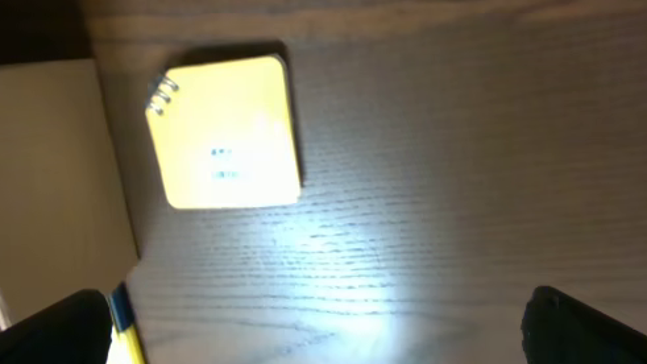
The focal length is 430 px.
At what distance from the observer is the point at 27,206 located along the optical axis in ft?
0.608

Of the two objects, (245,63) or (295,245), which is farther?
(295,245)

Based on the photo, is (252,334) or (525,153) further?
(252,334)

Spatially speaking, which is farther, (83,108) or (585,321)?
(83,108)

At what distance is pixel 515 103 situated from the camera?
0.219 metres

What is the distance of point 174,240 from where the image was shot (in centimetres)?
27.2

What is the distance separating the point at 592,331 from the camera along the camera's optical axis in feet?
0.250

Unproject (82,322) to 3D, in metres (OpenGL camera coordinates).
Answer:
(-0.048, -0.028, -0.084)

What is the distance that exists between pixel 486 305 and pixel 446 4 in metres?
0.175

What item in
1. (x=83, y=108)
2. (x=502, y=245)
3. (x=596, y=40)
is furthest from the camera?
(x=502, y=245)

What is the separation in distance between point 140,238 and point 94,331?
7.82 inches

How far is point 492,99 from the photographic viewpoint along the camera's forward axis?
220 millimetres

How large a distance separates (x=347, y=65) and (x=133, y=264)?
181 millimetres

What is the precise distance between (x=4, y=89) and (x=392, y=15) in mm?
180

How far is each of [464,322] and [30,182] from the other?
0.248 meters

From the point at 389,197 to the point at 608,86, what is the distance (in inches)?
4.80

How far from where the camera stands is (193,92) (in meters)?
0.222

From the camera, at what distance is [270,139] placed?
228mm

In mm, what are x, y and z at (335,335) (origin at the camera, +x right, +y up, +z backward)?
(8, -100, -284)

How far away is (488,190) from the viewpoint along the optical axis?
237 mm

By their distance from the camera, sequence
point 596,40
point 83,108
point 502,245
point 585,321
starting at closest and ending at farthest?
point 585,321, point 596,40, point 83,108, point 502,245

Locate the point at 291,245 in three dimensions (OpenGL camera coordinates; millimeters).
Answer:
(-19, -39, -264)

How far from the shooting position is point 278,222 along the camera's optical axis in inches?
10.18
